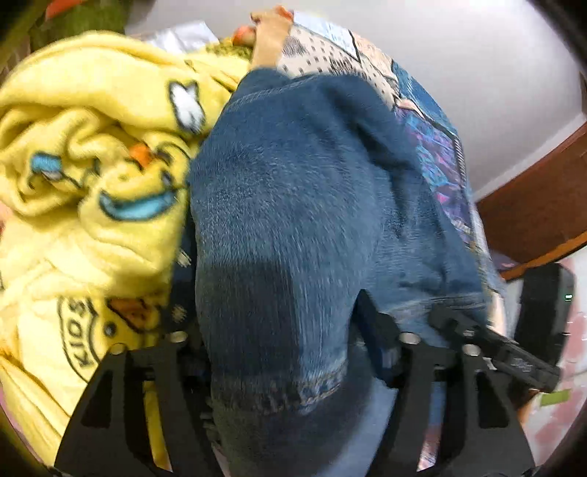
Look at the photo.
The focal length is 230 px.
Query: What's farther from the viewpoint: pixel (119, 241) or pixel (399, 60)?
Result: Pixel (399, 60), I'd say.
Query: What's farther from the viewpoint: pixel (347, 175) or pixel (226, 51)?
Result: Pixel (226, 51), I'd say.
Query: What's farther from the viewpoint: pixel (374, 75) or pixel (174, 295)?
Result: Pixel (374, 75), I'd say.
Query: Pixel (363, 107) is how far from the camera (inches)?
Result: That's 4.4 inches.
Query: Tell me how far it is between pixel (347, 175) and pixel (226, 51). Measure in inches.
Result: Around 10.1 inches.
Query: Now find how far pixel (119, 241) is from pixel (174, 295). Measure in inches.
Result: About 1.9 inches, straight-line.
